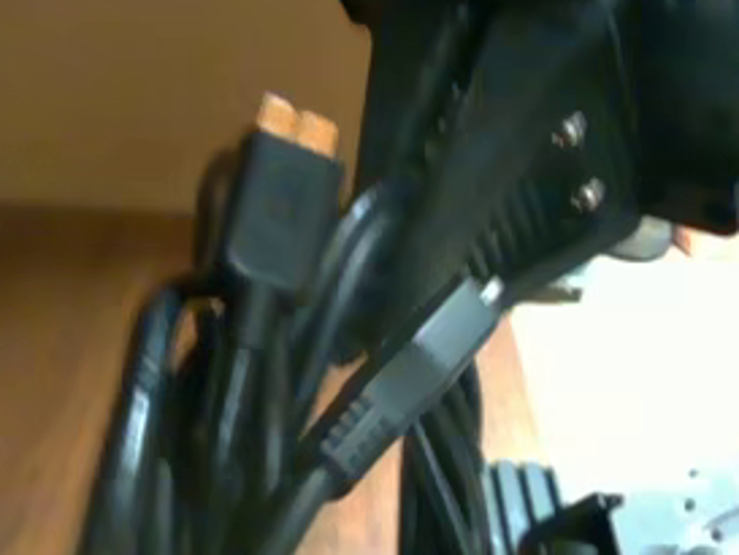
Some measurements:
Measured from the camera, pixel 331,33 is 832 millimetres away.
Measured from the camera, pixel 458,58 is 179 millimetres away.
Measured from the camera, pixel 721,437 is 1937 millimetres away.
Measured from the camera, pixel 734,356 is 2183 millimetres away.
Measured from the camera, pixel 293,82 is 858 millimetres away.
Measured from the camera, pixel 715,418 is 1987 millimetres away.
